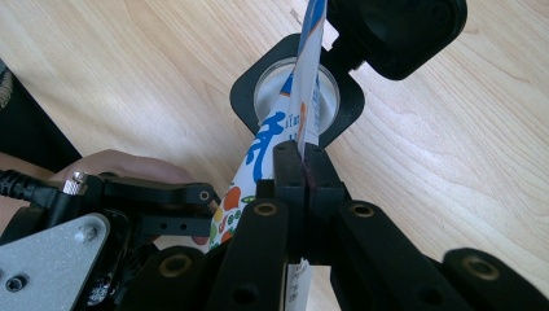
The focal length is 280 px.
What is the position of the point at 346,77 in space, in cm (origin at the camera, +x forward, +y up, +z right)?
(18.5, 5.1, 4.8)

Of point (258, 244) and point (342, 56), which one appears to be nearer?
point (258, 244)

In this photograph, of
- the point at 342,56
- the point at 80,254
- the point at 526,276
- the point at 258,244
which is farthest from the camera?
the point at 526,276

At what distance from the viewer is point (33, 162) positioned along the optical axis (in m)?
0.291

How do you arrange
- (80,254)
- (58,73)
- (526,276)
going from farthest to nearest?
(58,73) > (526,276) > (80,254)

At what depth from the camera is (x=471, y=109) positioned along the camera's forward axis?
26.0 centimetres

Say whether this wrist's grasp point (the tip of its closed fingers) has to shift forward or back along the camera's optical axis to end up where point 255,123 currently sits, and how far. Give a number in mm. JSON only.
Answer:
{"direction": "forward", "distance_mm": 75}

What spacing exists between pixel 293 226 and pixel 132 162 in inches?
5.81

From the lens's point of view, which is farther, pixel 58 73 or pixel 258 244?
pixel 58 73

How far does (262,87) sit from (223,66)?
99 mm

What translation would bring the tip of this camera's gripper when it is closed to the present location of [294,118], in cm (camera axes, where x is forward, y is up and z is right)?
(1.8, 2.3, 0.1)

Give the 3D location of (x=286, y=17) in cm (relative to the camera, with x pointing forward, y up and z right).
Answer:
(27.3, 13.4, 1.2)

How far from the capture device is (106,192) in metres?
0.136

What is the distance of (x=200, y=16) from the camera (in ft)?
0.910

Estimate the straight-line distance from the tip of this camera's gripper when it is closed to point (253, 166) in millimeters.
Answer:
34

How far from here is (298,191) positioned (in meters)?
0.079

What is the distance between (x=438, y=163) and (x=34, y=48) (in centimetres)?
41.5

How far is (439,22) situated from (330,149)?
156mm

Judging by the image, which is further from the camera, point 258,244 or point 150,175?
point 150,175

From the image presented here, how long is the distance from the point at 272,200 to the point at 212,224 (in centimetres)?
7.3

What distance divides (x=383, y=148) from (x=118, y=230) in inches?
8.78

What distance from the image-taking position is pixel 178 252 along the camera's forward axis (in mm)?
60

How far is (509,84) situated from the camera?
0.849ft

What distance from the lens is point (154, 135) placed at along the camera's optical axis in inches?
10.82

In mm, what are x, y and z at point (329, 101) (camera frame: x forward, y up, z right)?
(187, 36, 37)

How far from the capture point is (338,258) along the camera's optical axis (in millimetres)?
73

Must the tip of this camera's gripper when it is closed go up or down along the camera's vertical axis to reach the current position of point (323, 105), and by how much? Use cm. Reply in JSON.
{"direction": "up", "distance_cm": 4.0}
